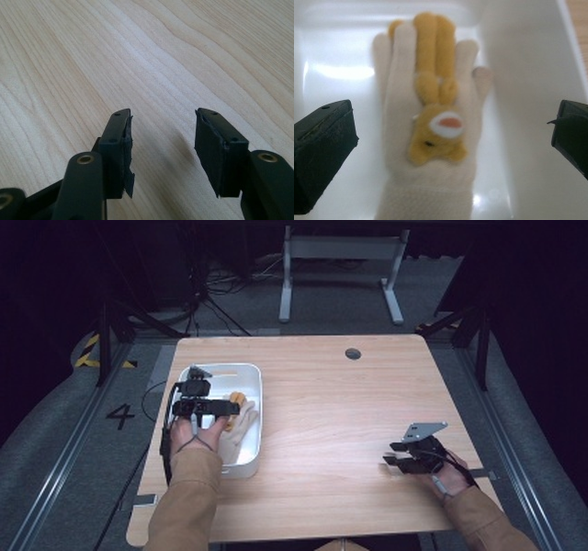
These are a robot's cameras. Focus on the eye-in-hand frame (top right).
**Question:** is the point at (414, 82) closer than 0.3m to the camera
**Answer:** yep

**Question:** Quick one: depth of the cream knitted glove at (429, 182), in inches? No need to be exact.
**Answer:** approximately 5in

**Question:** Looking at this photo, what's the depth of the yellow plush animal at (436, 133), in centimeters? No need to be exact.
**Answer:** approximately 13cm

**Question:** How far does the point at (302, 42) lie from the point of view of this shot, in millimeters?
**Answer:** approximately 176mm

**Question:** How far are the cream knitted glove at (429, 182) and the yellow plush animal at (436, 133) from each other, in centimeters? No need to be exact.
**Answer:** approximately 3cm

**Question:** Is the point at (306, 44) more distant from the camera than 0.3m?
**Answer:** nope

